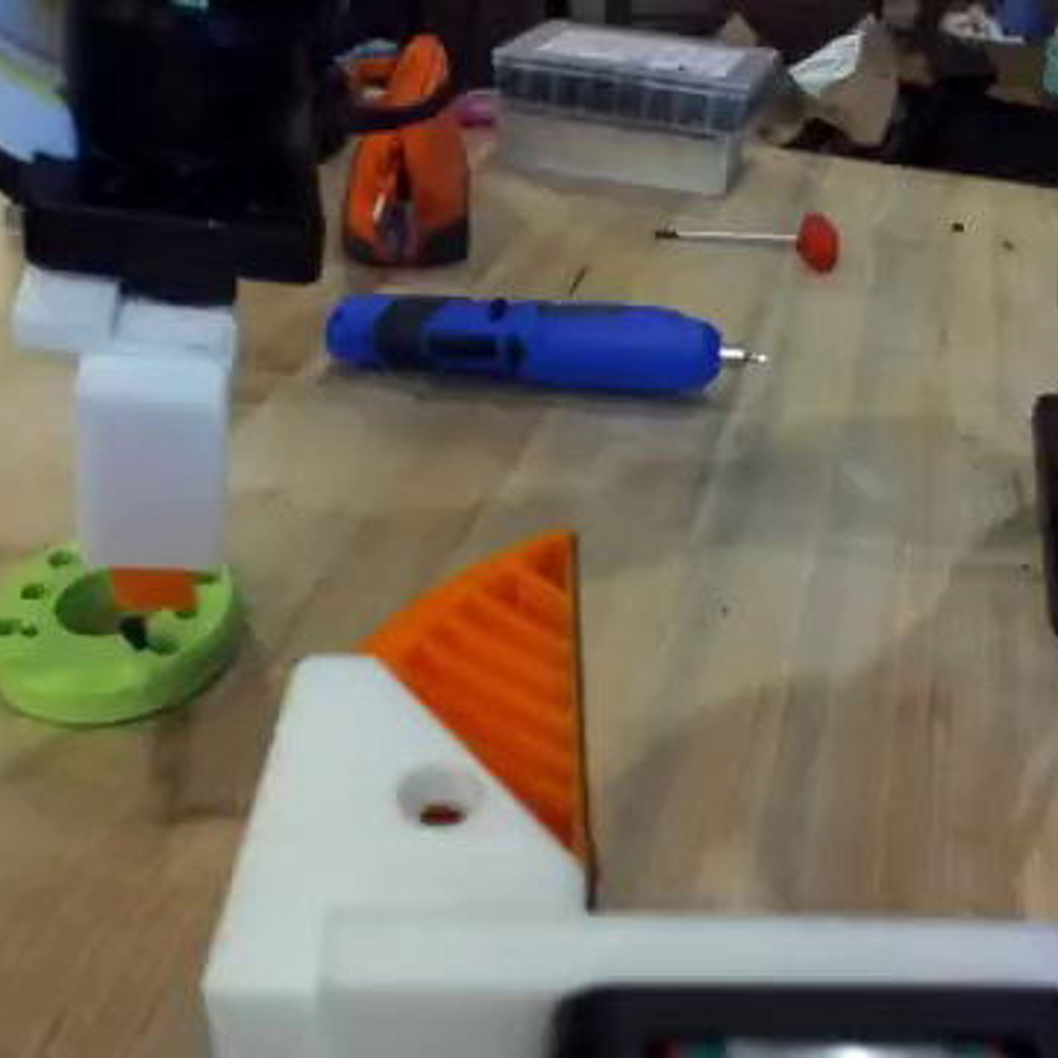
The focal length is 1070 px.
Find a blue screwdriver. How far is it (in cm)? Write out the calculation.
Pixel: (542, 342)
Edge pixels: (327, 337), (747, 353)
Size in pixels = √((747 - 327)² + (353 - 337)²) = 420 px
Real size ≈ 22.9 cm
Depth = focal length · real size / size in pixels = 1070 · 22.9 / 420 = 58.3 cm
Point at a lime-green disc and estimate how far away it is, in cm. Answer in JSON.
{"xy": [86, 680], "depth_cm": 35.5}
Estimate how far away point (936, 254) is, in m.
0.755
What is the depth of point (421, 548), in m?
0.454
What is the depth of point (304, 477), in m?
0.491
